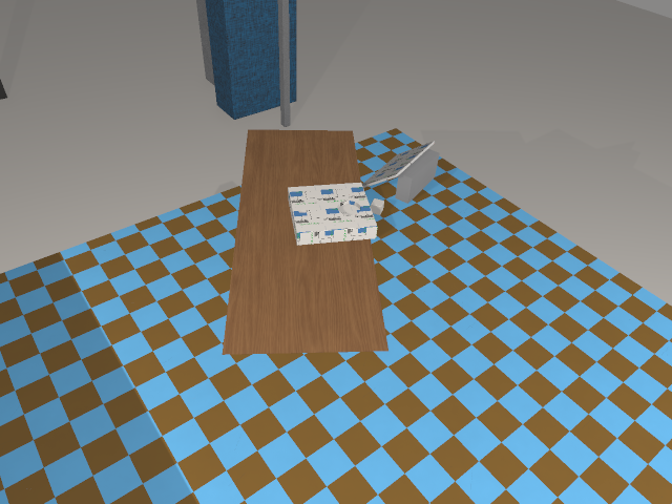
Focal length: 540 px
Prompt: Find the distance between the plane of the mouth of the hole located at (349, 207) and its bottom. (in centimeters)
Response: 0.9

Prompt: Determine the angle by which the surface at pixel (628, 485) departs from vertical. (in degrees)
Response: 90

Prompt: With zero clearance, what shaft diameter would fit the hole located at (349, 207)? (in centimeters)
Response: 4.7

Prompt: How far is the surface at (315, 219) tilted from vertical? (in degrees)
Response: 90

